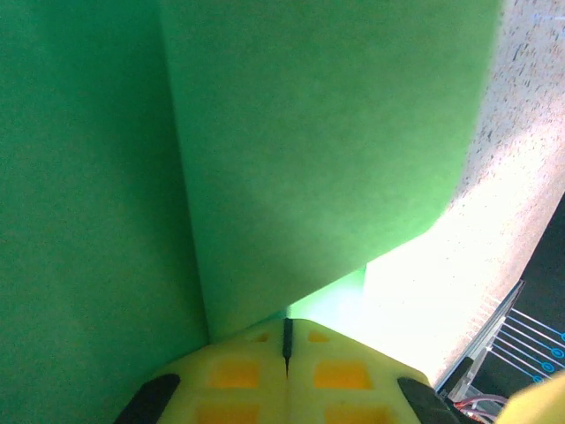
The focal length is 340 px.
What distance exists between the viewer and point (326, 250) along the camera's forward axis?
0.292 feet

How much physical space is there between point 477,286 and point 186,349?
28.3cm

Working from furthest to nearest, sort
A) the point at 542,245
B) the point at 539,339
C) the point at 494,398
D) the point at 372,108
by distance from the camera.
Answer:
the point at 494,398 → the point at 539,339 → the point at 542,245 → the point at 372,108

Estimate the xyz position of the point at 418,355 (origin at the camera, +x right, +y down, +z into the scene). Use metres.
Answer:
(0.095, 0.101, 0.238)

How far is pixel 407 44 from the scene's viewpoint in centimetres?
7.6

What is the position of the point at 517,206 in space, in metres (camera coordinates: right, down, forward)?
(0.181, -0.004, 0.262)

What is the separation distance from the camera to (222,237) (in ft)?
0.21

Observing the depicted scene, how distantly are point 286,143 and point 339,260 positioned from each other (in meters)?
0.04

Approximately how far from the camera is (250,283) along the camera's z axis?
0.07 metres

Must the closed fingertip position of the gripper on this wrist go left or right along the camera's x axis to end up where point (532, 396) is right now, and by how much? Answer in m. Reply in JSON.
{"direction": "right", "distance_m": 0.065}

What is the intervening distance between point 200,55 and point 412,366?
9.97 inches

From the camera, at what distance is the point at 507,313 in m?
0.59

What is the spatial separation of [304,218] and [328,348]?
2.8 centimetres

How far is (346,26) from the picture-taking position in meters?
0.06

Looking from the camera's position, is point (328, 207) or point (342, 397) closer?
point (342, 397)

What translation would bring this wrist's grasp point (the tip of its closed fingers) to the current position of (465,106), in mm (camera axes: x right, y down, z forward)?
(60, -69, 21)

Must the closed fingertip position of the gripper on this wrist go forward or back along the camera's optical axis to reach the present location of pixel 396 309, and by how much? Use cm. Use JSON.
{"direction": "forward", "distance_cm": 6.7}

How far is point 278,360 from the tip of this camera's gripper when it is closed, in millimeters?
26

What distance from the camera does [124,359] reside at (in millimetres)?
62

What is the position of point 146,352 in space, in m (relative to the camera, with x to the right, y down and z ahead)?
(-0.026, 0.027, 0.065)

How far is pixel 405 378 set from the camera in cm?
6.0

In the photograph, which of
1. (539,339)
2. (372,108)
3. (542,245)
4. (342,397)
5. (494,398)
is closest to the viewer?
(342,397)

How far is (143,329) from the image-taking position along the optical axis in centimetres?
6.2

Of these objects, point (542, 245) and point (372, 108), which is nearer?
point (372, 108)

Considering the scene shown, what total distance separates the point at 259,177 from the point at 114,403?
2.00 inches
